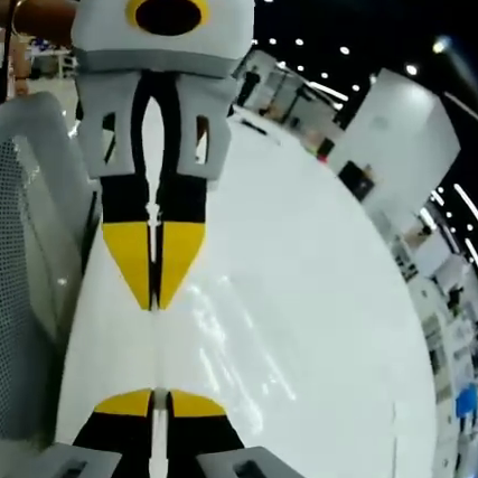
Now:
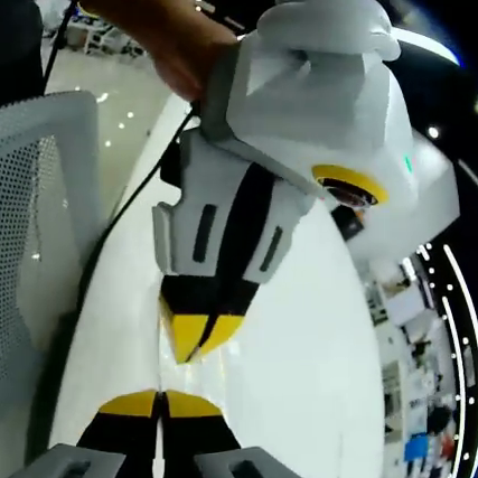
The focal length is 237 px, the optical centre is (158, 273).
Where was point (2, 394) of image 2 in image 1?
[9, 393]
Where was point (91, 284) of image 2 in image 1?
[91, 272]
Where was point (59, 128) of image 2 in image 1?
[26, 127]
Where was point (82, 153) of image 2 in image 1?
[57, 149]
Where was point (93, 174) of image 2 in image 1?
[74, 167]
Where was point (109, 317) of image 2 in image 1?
[113, 301]
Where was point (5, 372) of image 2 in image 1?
[9, 369]
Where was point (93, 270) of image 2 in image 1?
[92, 259]
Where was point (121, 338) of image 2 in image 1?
[129, 320]
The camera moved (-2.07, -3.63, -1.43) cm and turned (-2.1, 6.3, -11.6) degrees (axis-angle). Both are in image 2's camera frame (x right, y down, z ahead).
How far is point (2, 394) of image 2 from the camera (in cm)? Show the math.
Match in image 1: (9, 393)
Lens distortion: too large to triangulate
Depth ≈ 14.5 cm
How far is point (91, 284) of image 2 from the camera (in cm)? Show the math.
Match in image 1: (91, 272)
Lens distortion: small
Without the rotation = (91, 272) rotated by (2.1, -6.3, 11.6) degrees = (64, 246)
Disparity in y = 246 − 284 = -38 px
Pixels from centre = 246 − 273 = -27 px
Depth = (focal length × move down − pixels from centre × move ahead) / disparity = (237 × (-3.63) − (-27) × (-1.43)) / (-38) = (-860.31 − 38.61) / (-38) = -898.92 / (-38) = 23.7 cm
